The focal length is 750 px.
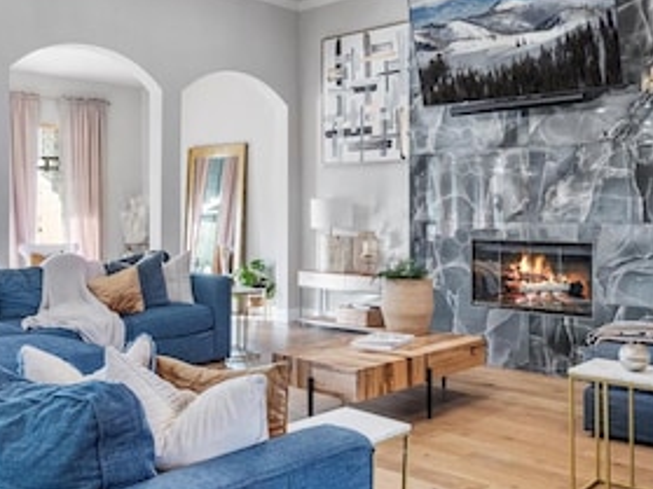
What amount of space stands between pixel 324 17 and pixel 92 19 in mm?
2338

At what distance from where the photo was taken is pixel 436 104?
587cm

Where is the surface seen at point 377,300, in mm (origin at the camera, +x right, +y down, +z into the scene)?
(488, 502, 6828)

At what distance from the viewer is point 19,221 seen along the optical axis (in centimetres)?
968

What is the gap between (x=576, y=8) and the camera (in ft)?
16.1

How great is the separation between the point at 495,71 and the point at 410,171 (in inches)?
46.2

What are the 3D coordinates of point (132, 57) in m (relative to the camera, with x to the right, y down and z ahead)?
(-1.58, -1.55, 6.27)

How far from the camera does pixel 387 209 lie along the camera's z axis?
696 cm

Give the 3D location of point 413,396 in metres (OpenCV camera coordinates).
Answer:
(0.57, 0.97, 4.82)

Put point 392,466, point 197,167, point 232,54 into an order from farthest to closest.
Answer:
point 197,167
point 232,54
point 392,466

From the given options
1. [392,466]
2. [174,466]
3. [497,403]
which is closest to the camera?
[174,466]

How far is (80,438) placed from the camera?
4.72 ft

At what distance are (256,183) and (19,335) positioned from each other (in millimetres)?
4422

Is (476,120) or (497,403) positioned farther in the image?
(476,120)

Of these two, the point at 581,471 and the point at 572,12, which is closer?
the point at 581,471

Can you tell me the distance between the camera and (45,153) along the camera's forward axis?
33.4 ft

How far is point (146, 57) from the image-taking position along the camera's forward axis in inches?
250

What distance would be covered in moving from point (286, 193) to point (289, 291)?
103cm

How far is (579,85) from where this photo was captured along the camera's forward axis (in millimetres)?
4967

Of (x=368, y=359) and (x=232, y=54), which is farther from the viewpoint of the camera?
(x=232, y=54)

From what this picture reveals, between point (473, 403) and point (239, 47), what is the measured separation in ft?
13.7

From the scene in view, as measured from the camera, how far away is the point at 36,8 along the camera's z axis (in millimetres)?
5696

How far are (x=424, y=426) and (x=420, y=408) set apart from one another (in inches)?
15.1
